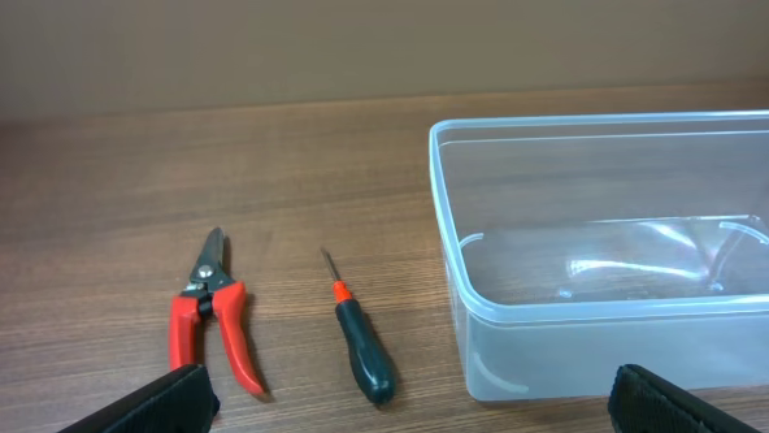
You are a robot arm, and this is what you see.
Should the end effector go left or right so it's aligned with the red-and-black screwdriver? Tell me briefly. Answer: Confirmed: left.
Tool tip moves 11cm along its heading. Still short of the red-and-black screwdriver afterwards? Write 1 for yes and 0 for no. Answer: 1
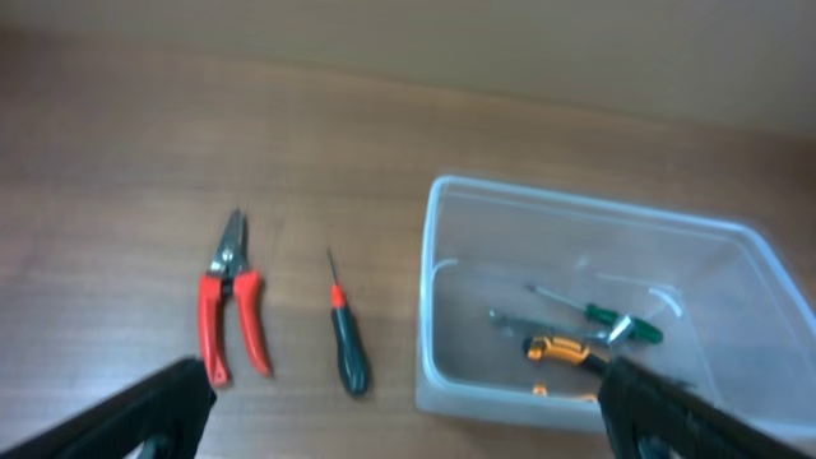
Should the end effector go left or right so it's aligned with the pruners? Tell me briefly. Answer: Confirmed: left.
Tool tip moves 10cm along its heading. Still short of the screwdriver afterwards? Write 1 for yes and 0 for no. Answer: 1
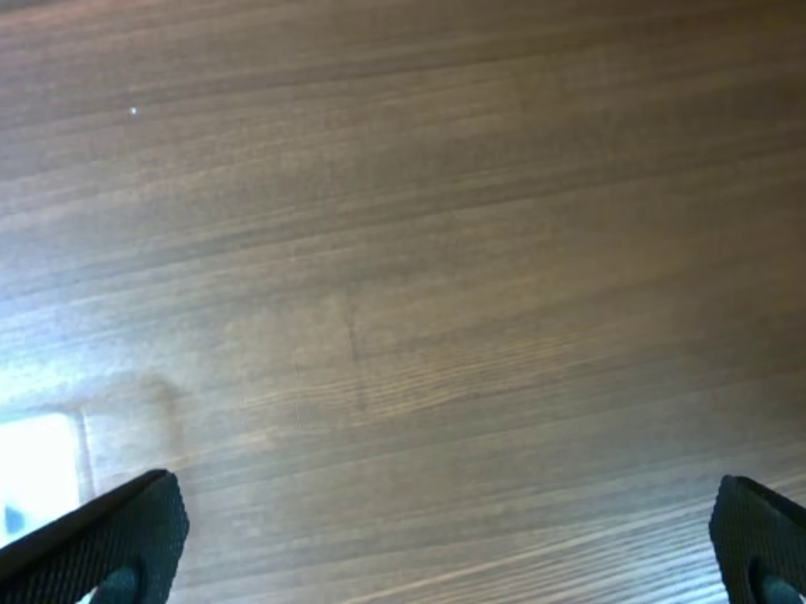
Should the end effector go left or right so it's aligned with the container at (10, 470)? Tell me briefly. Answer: Confirmed: left.
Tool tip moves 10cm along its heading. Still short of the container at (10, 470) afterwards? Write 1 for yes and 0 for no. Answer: 1
